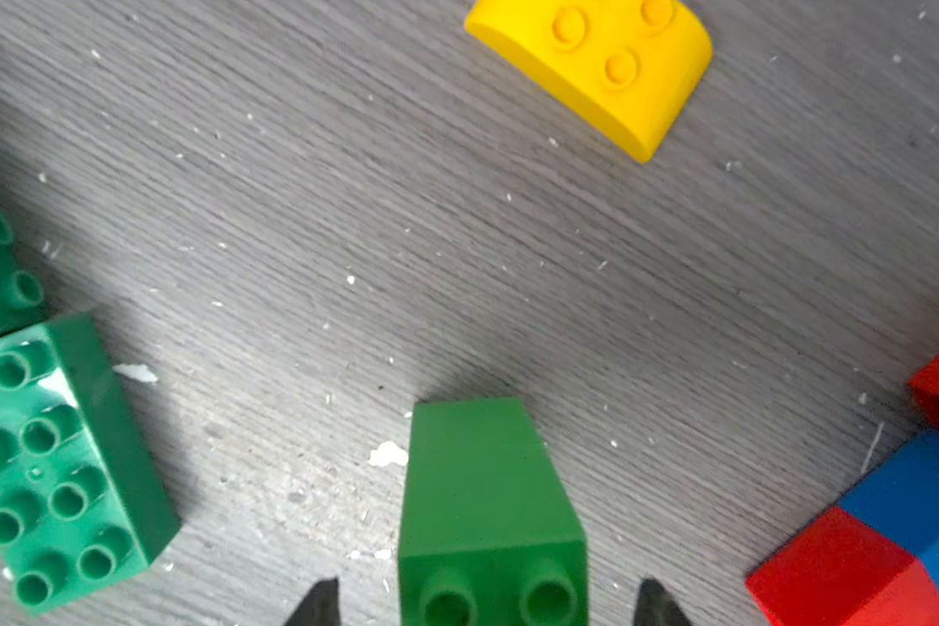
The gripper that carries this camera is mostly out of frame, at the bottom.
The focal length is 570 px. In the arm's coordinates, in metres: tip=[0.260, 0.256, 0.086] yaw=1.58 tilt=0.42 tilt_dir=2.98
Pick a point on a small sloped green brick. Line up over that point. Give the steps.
Small sloped green brick: pixel (494, 563)
Going straight down, the gripper lands at: (503, 607)
Error right in the picture ≈ -0.002 m
Error up in the picture ≈ 0.010 m
Picture right, in the arm's axes = (cos(yaw), sin(yaw)) = (cos(1.58), sin(1.58)) = (-0.009, 1.000)
Picture up, in the arm's axes = (-sin(yaw), cos(yaw)) = (-1.000, -0.009)
Move = error right × picture right + error up × picture up = -0.002 × (-0.009, 1.000) + 0.010 × (-1.000, -0.009) = (-0.010, -0.002) m
New position = tip + move = (0.260, 0.256) + (-0.010, -0.002) = (0.250, 0.254) m
Distance to move = √((-0.010)² + (-0.002)²) = 0.010 m
Lined up before the move (within 0.02 m)? 0.010 < 0.02, so yes
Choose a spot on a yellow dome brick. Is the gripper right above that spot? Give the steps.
Yellow dome brick: pixel (588, 33)
Going straight down, the gripper lands at: (503, 607)
Error right in the picture ≈ 0.024 m
Error up in the picture ≈ 0.105 m
Picture right, in the arm's axes = (cos(yaw), sin(yaw)) = (cos(1.58), sin(1.58)) = (-0.009, 1.000)
Picture up, in the arm's axes = (-sin(yaw), cos(yaw)) = (-1.000, -0.009)
Move = error right × picture right + error up × picture up = 0.024 × (-0.009, 1.000) + 0.105 × (-1.000, -0.009) = (-0.105, 0.023) m
New position = tip + move = (0.260, 0.256) + (-0.105, 0.023) = (0.155, 0.279) m
Distance to move = √((-0.105)² + 0.023²) = 0.107 m
Lined up (within 0.02 m)? 0.107 ≥ 0.02, so no
